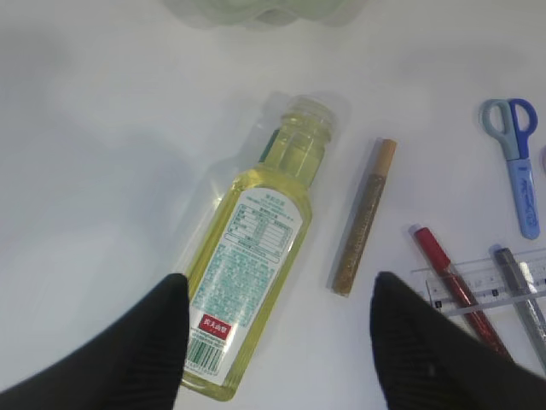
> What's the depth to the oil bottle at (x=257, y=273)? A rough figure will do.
The depth is 26 cm.
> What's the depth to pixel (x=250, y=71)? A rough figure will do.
The depth is 34 cm.
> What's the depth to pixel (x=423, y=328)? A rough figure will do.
The depth is 9 cm.
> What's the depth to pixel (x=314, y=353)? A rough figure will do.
The depth is 32 cm.
